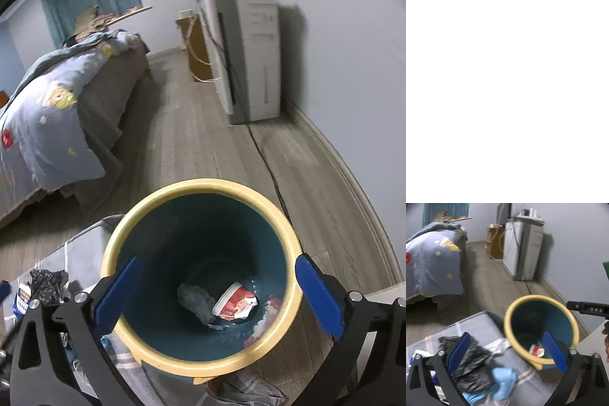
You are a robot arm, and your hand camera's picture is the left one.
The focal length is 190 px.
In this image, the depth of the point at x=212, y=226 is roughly 350 mm.
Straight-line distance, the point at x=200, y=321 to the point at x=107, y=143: 709 mm.
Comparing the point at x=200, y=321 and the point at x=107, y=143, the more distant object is the point at x=107, y=143.
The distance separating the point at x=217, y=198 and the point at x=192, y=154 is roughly 480 mm.
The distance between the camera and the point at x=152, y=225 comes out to 297 mm.
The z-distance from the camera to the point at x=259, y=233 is 277 mm.
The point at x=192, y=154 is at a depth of 719 mm.
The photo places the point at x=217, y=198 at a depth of 280 mm.
